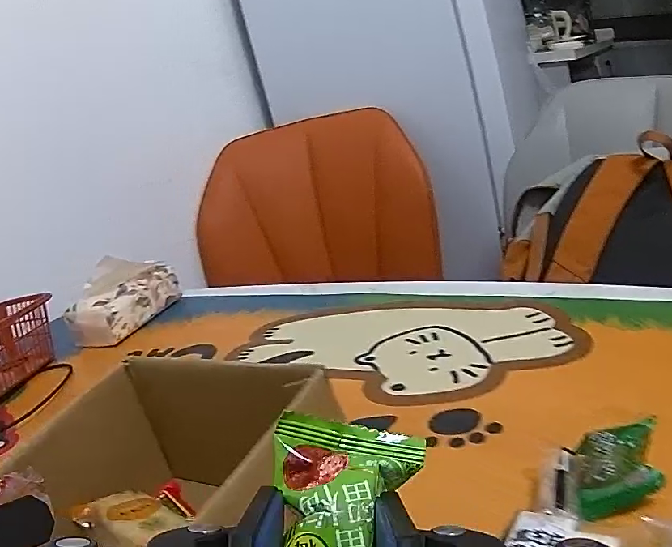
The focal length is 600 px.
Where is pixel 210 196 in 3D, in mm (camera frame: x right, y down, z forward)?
(-253, -160, 1213)

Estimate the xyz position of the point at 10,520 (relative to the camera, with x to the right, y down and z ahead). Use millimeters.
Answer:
(-95, 69, 147)

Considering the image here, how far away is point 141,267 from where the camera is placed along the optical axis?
2.537 ft

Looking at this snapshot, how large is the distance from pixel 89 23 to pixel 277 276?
0.63 m

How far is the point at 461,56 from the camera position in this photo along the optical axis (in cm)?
110.8

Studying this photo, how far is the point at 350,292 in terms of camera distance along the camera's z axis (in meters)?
0.68

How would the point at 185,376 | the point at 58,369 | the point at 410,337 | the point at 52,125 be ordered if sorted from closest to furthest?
the point at 185,376, the point at 410,337, the point at 58,369, the point at 52,125

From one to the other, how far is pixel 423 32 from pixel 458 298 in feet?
2.38

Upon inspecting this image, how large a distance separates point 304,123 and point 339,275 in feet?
1.10

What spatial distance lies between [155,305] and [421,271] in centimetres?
55.8

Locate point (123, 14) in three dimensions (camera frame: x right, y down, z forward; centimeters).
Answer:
(-40.3, -51.4, 104.8)

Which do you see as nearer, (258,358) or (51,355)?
(258,358)

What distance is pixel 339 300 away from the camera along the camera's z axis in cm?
66.9

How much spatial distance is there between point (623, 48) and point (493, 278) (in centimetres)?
227.3

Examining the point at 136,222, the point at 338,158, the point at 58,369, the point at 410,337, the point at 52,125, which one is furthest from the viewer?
the point at 338,158

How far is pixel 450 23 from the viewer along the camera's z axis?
1.09 metres

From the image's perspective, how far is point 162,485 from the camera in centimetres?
39.1

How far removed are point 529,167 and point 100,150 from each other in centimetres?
73.6

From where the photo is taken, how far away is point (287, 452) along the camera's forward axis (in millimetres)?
142

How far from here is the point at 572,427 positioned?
0.37 metres

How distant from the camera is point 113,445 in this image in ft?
1.18

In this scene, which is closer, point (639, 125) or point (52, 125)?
point (639, 125)
